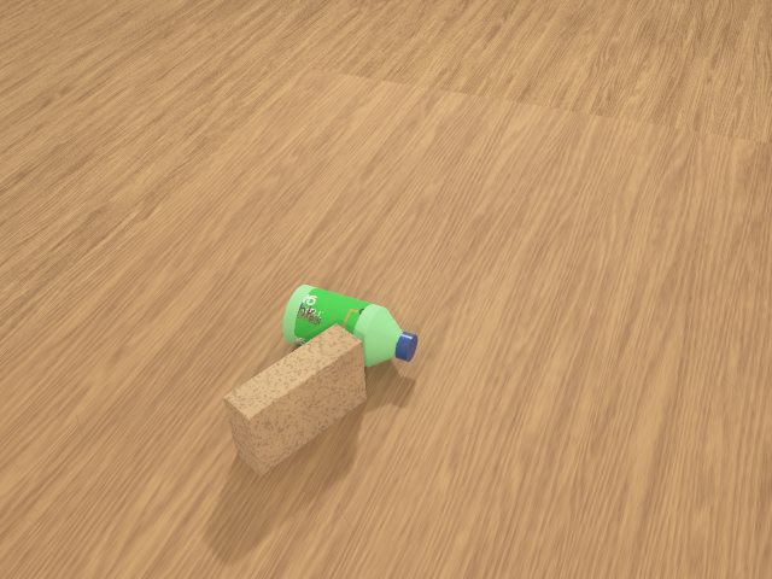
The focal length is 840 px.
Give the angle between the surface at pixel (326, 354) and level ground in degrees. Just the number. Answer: 0
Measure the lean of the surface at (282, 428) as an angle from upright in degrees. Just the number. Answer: 0
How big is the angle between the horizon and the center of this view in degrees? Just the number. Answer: 41
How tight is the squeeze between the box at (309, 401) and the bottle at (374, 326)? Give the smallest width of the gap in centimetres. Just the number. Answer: 1
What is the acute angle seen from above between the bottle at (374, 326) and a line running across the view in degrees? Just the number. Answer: 25
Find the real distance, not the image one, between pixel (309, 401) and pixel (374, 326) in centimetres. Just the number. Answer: 12
